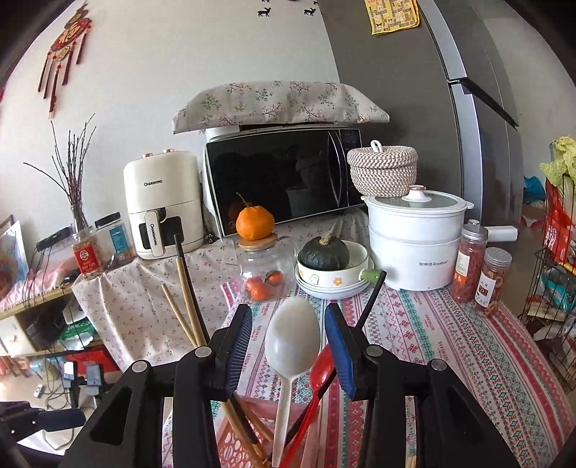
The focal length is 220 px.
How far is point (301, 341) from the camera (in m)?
0.12
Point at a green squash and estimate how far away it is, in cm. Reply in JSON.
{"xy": [327, 252], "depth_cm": 42.2}
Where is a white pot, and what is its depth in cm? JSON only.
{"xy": [431, 216], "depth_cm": 31.9}
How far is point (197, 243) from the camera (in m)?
0.59
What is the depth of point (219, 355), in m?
0.08
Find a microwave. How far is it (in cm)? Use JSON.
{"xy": [292, 171], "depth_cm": 55.6}
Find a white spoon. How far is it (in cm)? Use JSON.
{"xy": [292, 333], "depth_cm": 11.9}
